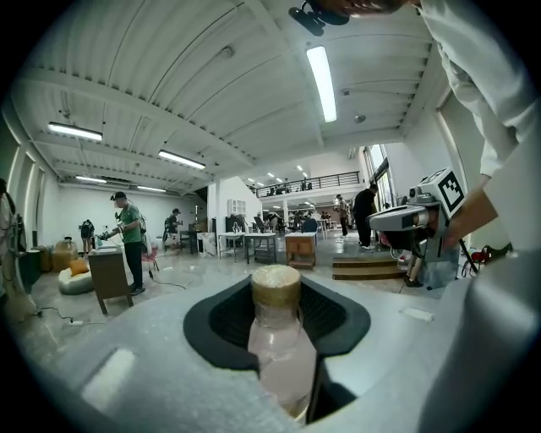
Operator: What's the range from the camera to point (x=257, y=183)?
Robot: About 25.8 feet
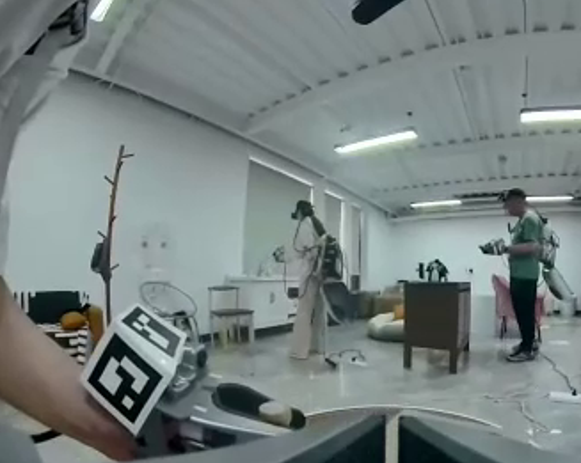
Operator: What's the range from the camera to point (x=249, y=304)?
Robot: About 11.0 feet
